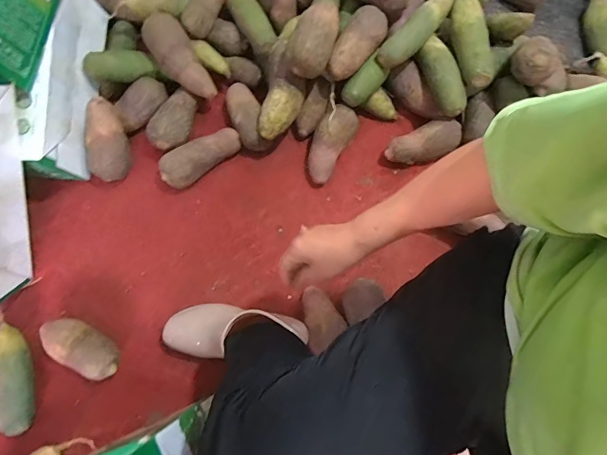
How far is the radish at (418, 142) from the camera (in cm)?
75.6
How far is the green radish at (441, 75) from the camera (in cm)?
74.1
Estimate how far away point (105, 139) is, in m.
0.69
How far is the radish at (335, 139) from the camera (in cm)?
74.6
